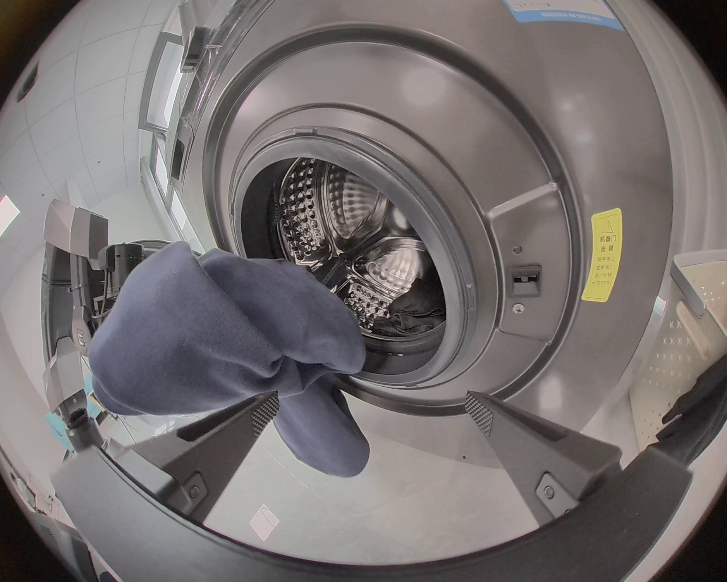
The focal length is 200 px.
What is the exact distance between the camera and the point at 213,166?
0.195m

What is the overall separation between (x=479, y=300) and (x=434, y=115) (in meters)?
0.118

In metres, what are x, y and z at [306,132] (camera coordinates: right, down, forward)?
(-0.041, -0.112, 0.117)

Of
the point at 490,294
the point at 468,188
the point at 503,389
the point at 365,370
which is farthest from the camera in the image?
the point at 365,370

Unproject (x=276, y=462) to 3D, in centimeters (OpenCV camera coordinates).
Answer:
(-27.7, 54.2, 48.3)

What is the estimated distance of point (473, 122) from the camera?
73mm

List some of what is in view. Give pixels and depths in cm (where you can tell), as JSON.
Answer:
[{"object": "door latch", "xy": [526, 279], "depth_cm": 10.3}, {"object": "navy garment", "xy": [220, 336]}, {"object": "yellow label", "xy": [602, 254]}, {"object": "drum", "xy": [336, 219], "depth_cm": 54.0}]

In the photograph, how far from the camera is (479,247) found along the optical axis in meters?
0.111

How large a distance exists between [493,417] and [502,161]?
0.398 feet

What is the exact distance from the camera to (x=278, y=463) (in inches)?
18.83

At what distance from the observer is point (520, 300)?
0.364 ft

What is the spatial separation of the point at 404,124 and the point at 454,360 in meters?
0.189

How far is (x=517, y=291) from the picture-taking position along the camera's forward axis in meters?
0.110

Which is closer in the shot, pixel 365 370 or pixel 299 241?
pixel 365 370

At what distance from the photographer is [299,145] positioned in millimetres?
125

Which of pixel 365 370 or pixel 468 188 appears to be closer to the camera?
pixel 468 188

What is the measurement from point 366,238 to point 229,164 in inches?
14.52

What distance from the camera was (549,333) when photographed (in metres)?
0.106
